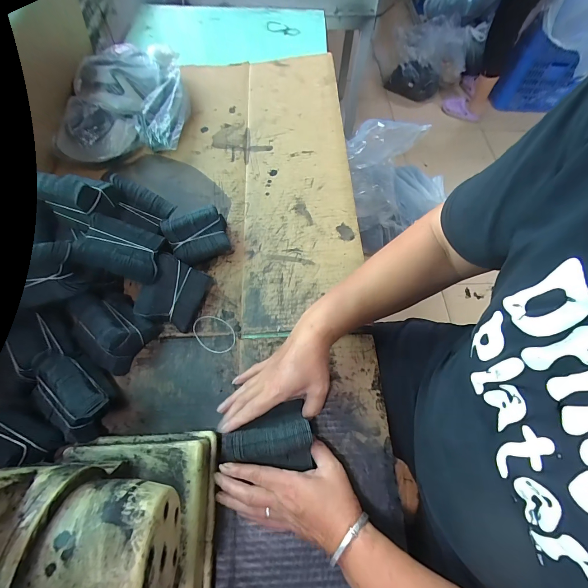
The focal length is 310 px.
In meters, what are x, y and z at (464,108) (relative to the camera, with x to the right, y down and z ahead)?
(1.027, -1.120, 1.871)

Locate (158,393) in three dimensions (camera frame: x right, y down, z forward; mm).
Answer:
(-184, 135, 422)

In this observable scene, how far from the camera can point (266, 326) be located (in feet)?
1.514

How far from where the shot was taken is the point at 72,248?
37.3cm

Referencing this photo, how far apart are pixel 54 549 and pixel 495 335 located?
1.077 ft

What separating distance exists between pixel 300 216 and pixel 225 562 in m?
0.484

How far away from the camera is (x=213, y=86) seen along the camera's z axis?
2.295 feet

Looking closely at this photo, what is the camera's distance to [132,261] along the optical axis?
395 millimetres

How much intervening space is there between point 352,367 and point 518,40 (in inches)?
81.29

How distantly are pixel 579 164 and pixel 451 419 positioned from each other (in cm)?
23.7

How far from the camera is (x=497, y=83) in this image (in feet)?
5.505

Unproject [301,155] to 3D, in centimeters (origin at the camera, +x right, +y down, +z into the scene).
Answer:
(1.5, -27.2, 60.8)

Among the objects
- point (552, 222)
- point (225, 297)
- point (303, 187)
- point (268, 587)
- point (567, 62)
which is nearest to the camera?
point (552, 222)

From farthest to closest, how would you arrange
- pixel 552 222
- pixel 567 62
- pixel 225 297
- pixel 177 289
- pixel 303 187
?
pixel 567 62 → pixel 303 187 → pixel 225 297 → pixel 177 289 → pixel 552 222

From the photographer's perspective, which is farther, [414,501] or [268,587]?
[414,501]

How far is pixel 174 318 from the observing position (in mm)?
438

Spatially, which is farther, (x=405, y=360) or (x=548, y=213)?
(x=405, y=360)

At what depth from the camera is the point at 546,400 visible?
0.656 feet

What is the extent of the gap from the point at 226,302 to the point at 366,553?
34.4 centimetres

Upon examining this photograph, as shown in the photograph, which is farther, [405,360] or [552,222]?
[405,360]

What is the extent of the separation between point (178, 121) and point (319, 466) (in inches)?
25.59

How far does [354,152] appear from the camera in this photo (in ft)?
2.012

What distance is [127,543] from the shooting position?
0.199 meters
